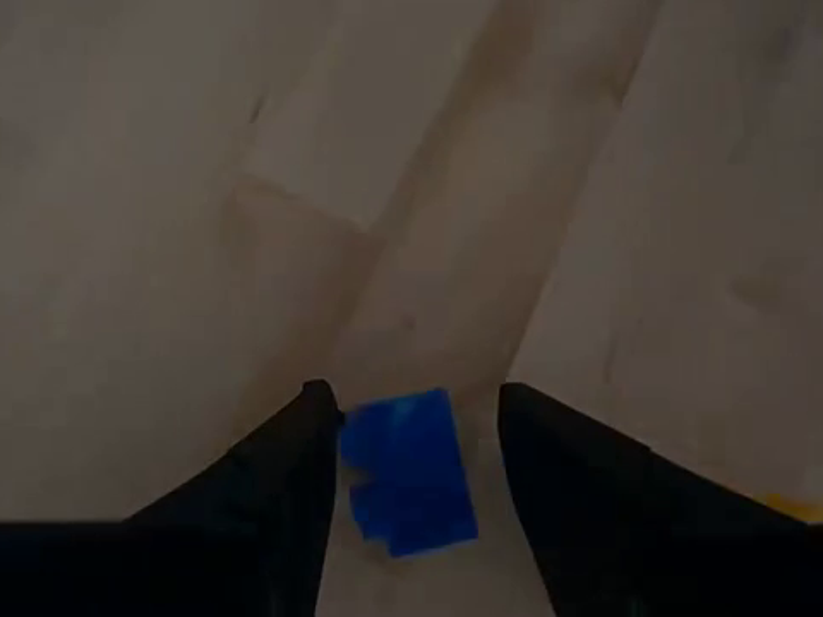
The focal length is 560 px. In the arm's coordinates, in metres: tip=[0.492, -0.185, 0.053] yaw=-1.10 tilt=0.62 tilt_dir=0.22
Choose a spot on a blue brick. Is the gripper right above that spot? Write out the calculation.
Blue brick: at (408, 472)
Spot straight below the gripper: (410, 414)
Gap right in the picture ≈ -0.001 m
Gap up in the picture ≈ -0.012 m
Picture right, in the arm's axes = (cos(yaw), sin(yaw)) = (cos(-1.10), sin(-1.10)) = (0.454, -0.891)
Picture up, in the arm's axes = (-sin(yaw), cos(yaw)) = (0.891, 0.454)
Move = gap right * picture right + gap up * picture up = -0.001 * (0.454, -0.891) + (-0.012) * (0.891, 0.454) = (-0.011, -0.005) m
Target = tip + move = (0.492, -0.185) + (-0.011, -0.005) = (0.481, -0.190) m
Distance to move = sqrt((-0.011)^2 + (-0.005)^2) = 0.012 m
Lined up (within 0.02 m)? 0.012 < 0.02, so yes
